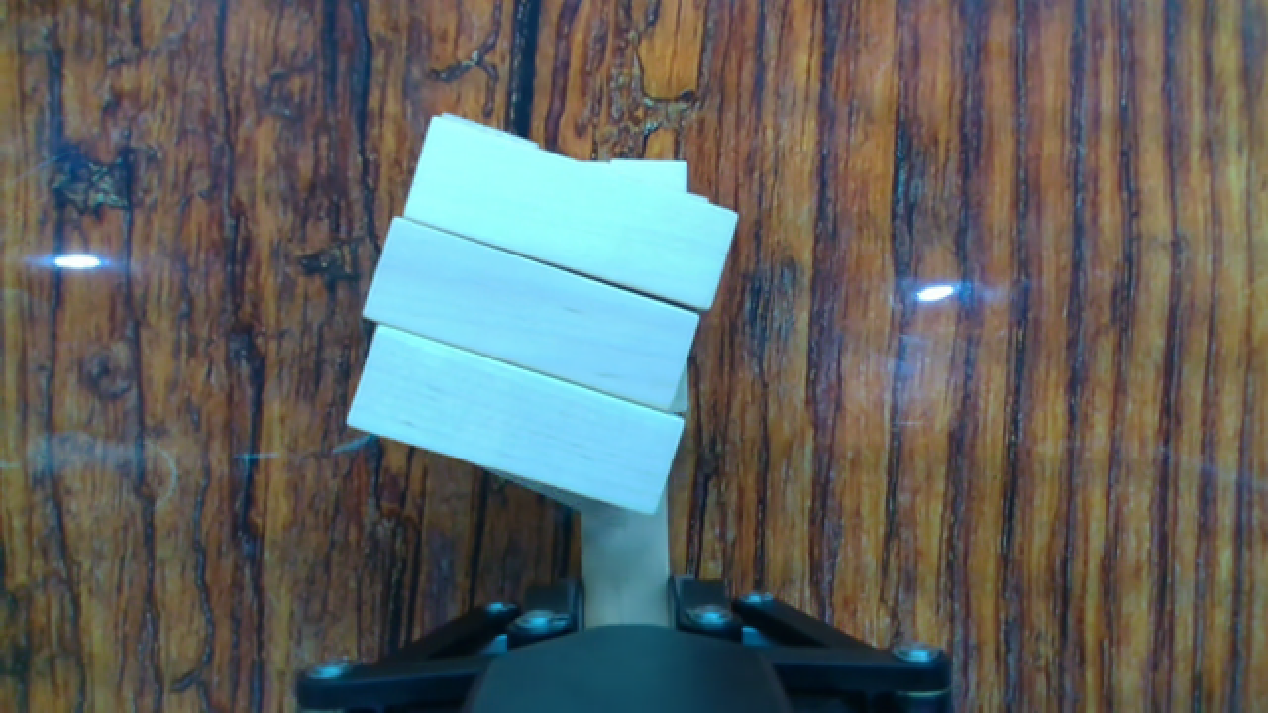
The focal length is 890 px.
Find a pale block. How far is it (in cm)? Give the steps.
Pixel: (460, 294)
Edge pixels: (379, 267), (683, 364)
Apparent span = √((683 − 379)² + (364 − 267)²) = 319 px
Real span ≈ 7.4 cm
Distance = focal length × real span / apparent span = 890 × 7.4 / 319 = 20.6 cm
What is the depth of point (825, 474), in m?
0.31
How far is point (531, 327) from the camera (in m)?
0.21
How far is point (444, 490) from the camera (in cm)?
29.6
